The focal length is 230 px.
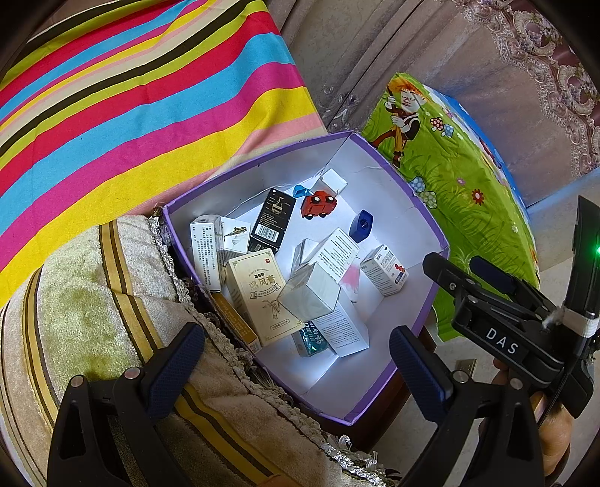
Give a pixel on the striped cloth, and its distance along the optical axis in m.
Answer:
[131, 93], 0.190 m

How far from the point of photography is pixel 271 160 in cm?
23.4

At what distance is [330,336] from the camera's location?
25.8 cm

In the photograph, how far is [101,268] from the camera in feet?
0.308

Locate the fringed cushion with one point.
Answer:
[94, 285]

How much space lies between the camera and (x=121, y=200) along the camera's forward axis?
151 mm

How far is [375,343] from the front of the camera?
0.843ft

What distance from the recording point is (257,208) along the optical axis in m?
0.318

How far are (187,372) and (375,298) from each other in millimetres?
318

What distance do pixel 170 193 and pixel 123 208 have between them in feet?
0.147

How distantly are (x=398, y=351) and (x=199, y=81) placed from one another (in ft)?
1.160

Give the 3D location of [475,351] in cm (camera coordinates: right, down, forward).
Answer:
(72.0, 36.8, 66.3)

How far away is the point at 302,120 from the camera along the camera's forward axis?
259 millimetres

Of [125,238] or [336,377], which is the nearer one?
[125,238]

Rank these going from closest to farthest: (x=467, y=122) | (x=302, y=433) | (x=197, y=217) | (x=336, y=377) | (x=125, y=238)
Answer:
(x=302, y=433)
(x=125, y=238)
(x=197, y=217)
(x=336, y=377)
(x=467, y=122)

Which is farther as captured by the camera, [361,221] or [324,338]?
[361,221]

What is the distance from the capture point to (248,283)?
228mm

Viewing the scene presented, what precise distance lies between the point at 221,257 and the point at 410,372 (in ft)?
0.666

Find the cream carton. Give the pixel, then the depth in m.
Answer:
(261, 296), 0.228 m

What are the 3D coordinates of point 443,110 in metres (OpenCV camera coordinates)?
(0.376, -0.380, 0.410)
